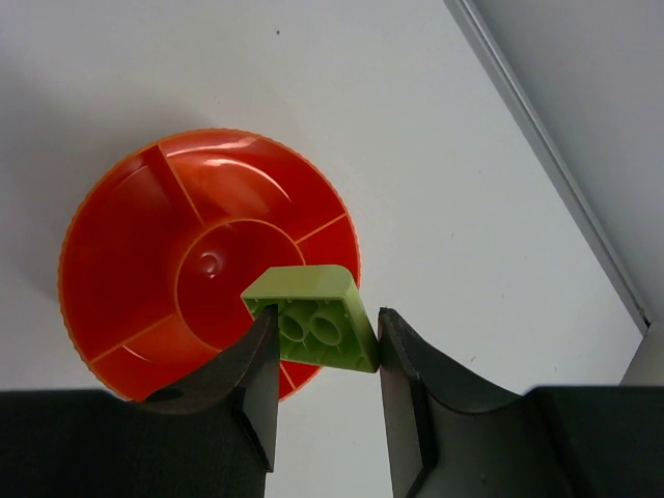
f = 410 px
checking depth order, the point at 328,338 or the point at 604,128 nearer the camera? Tell me briefly. Looks like the point at 328,338.
checking depth order, the round orange dish @ 114,249 or the lime green lego @ 316,330 nearer the camera? Tell me briefly. Looks like the lime green lego.
checking depth order, the point at 464,385 or the point at 636,357 nearer the camera? Tell me briefly. Looks like the point at 464,385.
checking depth order, the point at 432,352 or the point at 551,178 nearer the camera? Tell me briefly. Looks like the point at 432,352.
The point at 106,206 is how far from the camera? I need it in cm. Tell me briefly. Somewhere near 18.7 centimetres.
Let me check the distance from the point at 551,178 to the lime green lego @ 316,330. I need it in cm. Tell me briefly. Close to 42.7 centimetres.
